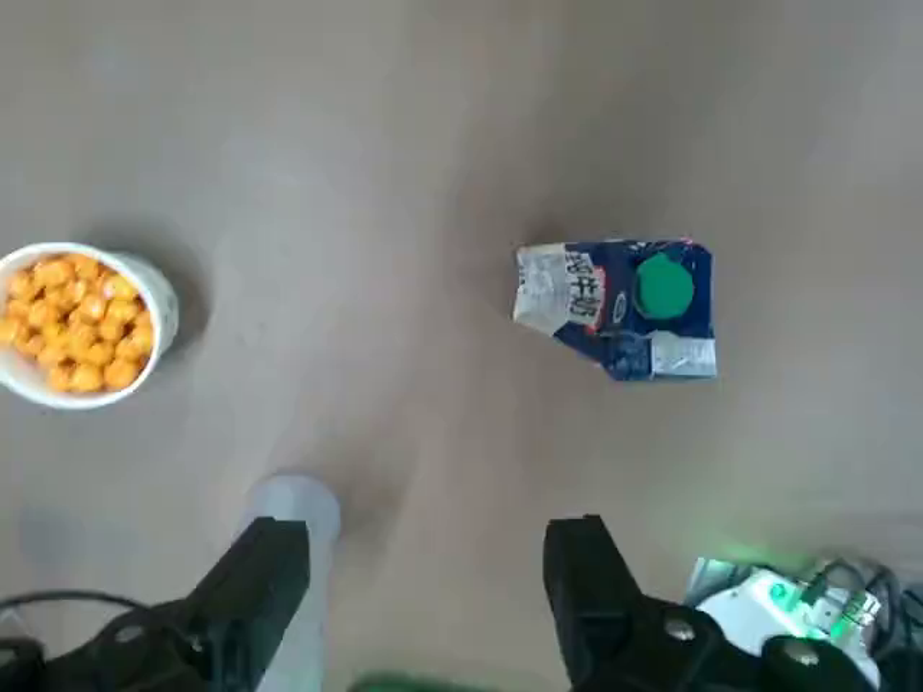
Operator: Quick check: width of the green cap @ 665,281, in inches?
Robot: approximately 1.3in
Operator: What's the camera's distance to the green cap @ 665,281, in inches?
Robot: approximately 12.2in
